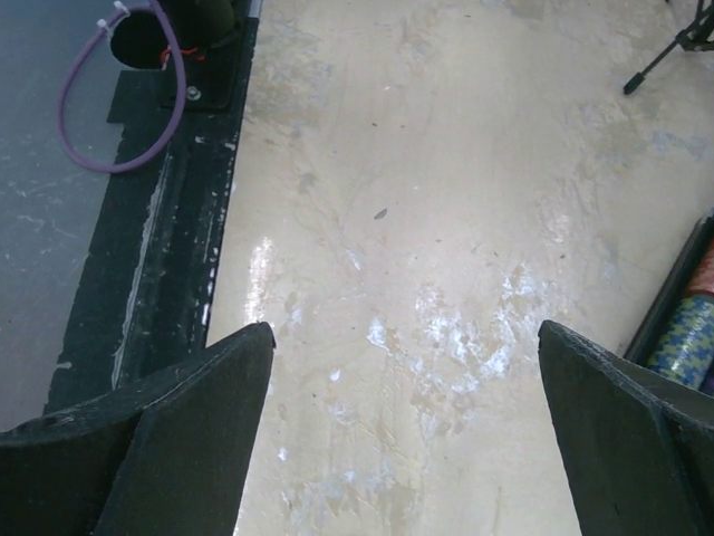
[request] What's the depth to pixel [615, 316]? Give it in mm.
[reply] 392 mm.
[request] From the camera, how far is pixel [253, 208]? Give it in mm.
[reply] 458 mm.
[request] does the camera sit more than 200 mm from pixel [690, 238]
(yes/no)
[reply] Yes.
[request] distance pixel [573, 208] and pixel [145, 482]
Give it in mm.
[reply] 435 mm.
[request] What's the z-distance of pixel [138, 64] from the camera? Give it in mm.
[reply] 523 mm.
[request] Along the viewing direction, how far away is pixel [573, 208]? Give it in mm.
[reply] 434 mm.
